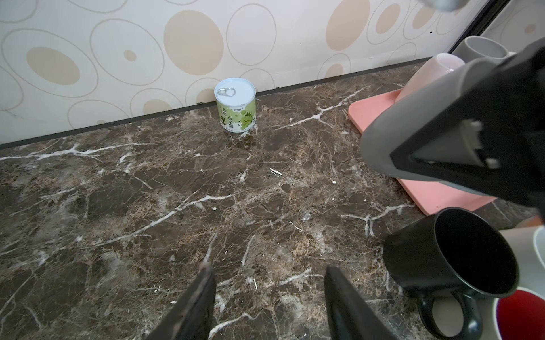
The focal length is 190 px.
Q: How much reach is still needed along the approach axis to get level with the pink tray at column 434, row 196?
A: 0.208 m
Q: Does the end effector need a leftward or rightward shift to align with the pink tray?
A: right
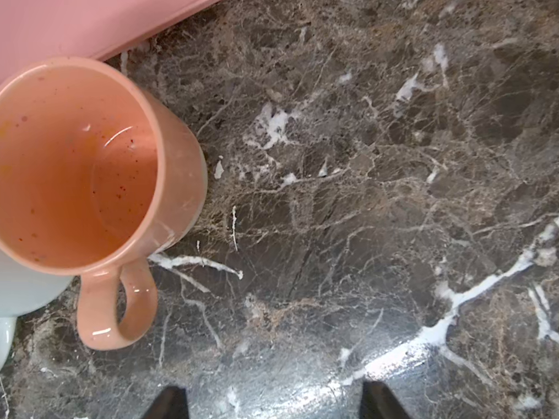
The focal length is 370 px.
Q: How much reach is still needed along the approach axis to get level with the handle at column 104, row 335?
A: 0.057 m
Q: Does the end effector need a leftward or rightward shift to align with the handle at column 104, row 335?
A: left
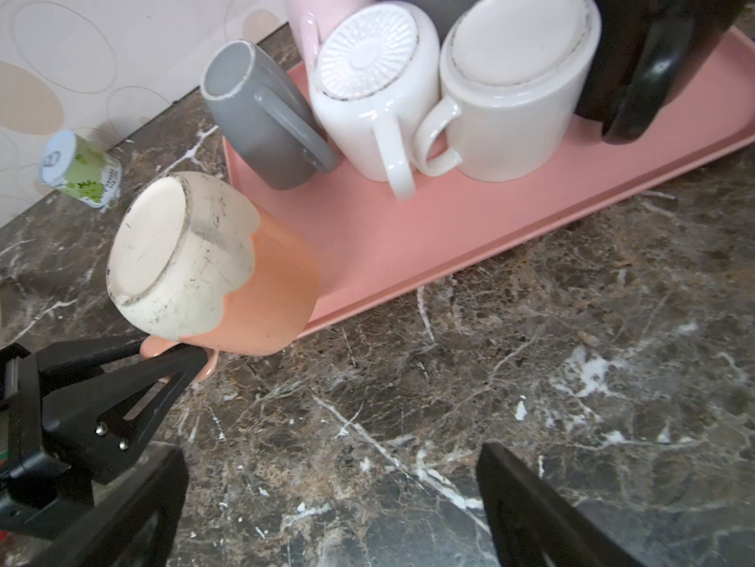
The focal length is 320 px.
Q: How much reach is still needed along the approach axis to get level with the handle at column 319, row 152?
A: 0.220 m
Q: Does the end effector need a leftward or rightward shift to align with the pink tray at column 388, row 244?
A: right
